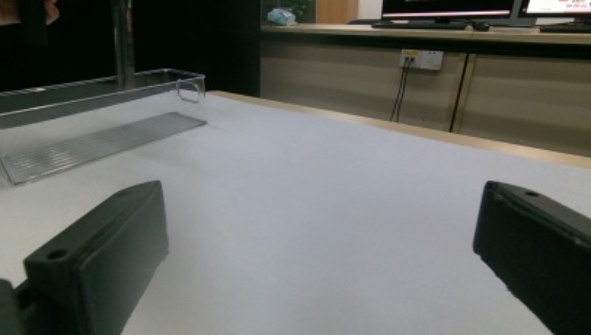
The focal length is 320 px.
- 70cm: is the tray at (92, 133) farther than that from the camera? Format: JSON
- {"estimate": false}
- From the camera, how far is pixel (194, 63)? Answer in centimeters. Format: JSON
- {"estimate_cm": 133.4}
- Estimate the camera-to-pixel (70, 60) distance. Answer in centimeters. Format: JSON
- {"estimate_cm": 93.8}
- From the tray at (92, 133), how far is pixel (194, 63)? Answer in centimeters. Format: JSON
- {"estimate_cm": 107.3}
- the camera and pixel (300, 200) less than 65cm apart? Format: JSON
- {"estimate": true}
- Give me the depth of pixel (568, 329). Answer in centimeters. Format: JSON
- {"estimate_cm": 6.5}
